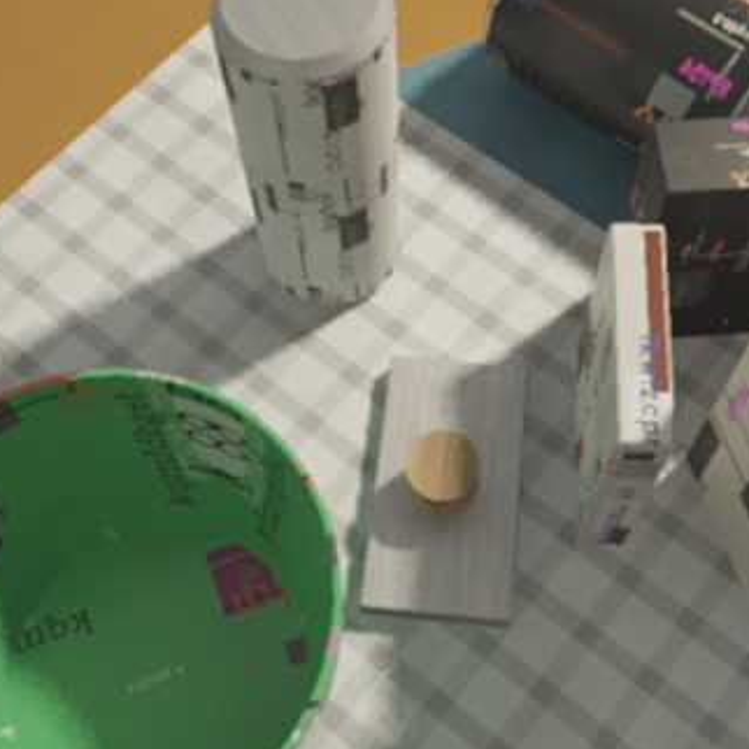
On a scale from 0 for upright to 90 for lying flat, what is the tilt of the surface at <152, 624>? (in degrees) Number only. 90
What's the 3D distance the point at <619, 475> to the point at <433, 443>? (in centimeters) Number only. 7.1
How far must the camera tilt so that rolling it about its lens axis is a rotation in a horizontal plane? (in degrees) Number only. 26
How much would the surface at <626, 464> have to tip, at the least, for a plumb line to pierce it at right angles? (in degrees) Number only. 90
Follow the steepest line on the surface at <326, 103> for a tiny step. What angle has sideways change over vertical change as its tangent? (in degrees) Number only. 0
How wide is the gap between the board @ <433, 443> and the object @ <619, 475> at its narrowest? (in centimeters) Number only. 1.8
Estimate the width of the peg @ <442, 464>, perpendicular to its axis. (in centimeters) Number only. 2.5
